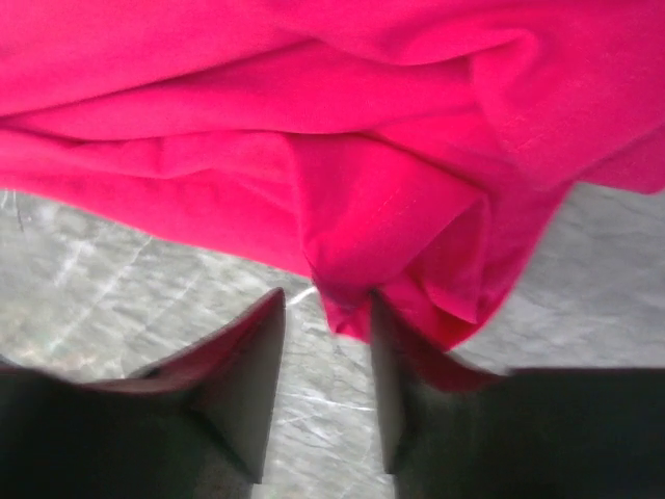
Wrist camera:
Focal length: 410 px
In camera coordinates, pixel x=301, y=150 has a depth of 14 centimetres.
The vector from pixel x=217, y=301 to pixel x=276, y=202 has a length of 10 centimetres.
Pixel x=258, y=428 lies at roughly 10 centimetres from the camera.
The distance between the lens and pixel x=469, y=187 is 13 centimetres.
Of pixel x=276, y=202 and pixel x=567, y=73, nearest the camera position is pixel x=567, y=73.
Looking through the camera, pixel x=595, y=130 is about 10 centimetres away.
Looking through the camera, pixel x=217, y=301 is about 23 centimetres away.
